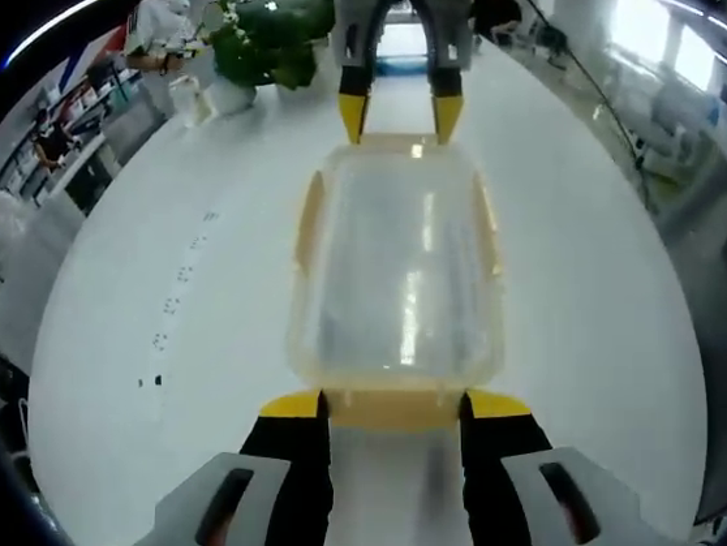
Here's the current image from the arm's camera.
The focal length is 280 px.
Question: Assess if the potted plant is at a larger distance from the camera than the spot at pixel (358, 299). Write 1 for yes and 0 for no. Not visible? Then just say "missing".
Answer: 1.

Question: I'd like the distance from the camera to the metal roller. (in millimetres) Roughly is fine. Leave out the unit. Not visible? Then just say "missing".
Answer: missing

